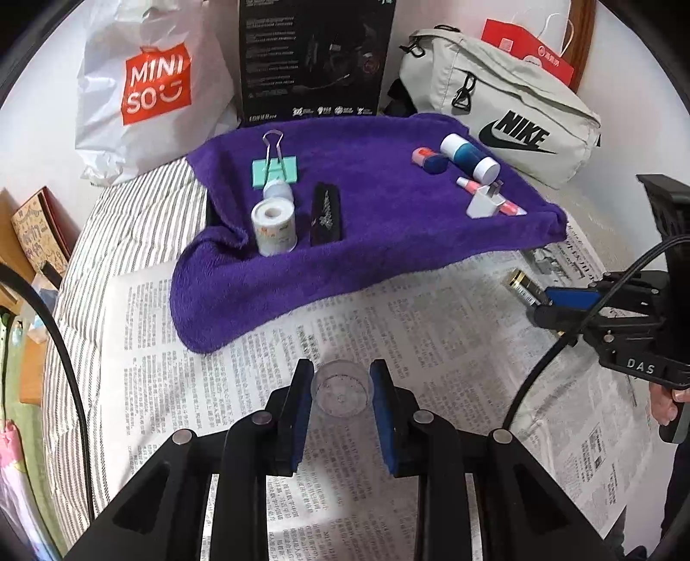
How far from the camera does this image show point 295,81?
27.1 centimetres

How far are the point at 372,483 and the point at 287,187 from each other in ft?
0.693

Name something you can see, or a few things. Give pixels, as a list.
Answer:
- small clear plastic cup [342, 388]

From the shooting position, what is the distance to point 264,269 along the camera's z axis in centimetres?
13.7

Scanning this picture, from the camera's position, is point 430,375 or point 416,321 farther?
point 416,321

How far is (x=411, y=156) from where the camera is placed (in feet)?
0.921

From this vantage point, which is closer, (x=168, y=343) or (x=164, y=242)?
(x=168, y=343)

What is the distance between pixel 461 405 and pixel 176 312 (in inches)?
6.91

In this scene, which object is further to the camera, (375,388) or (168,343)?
(168,343)

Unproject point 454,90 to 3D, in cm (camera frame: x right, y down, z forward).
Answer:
(16.2, -29.9, 26.5)

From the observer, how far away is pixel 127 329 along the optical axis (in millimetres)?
142

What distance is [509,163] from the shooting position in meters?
0.327

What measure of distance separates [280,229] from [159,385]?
0.126 meters

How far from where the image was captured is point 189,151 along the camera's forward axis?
26.7cm

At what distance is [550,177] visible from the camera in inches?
12.30

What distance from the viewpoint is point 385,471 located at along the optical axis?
0.379 feet

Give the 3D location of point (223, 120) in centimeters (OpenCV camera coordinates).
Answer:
(-16.2, -24.7, 27.7)

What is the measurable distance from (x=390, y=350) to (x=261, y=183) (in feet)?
0.599
